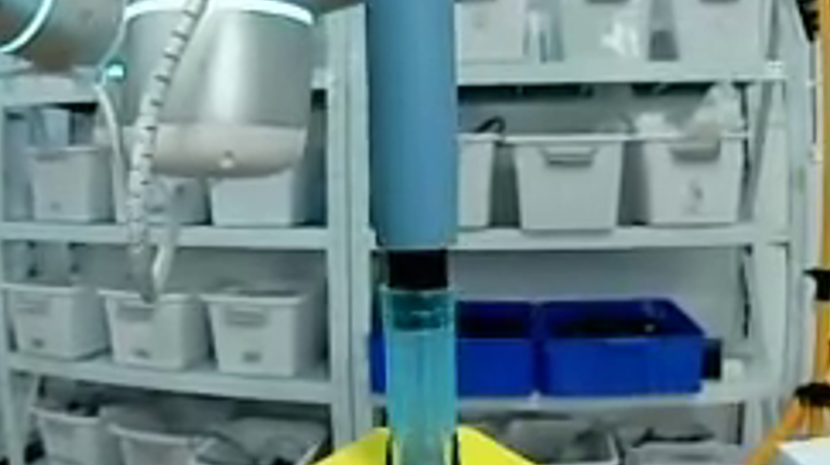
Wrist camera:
How wide does the white box seen at (568,176) measure in m? Answer: 0.25 metres
From this vantage point, how far off is the white box seen at (568,176) in m? Answer: 1.71 metres
